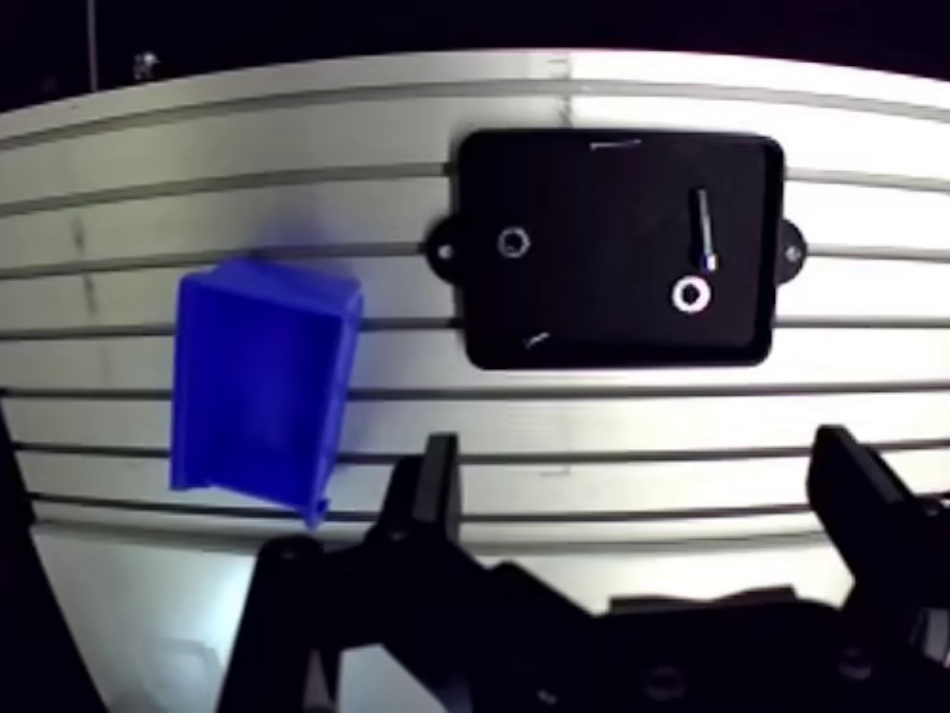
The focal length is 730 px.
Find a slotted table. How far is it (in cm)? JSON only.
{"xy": [886, 228], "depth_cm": 44.1}
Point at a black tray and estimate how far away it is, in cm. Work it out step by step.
Pixel: (603, 285)
Opposite edges: (425, 249), (804, 249)
Span in the image = 804 − 425 = 379 px
Real span ≈ 24.2 cm
Depth = focal length × real span ÷ span in the image = 730 × 24.2 ÷ 379 = 46.6 cm
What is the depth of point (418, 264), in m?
0.46
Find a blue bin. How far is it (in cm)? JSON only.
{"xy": [260, 389], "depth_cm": 49.1}
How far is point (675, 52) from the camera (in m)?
0.41
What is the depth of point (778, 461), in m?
0.51
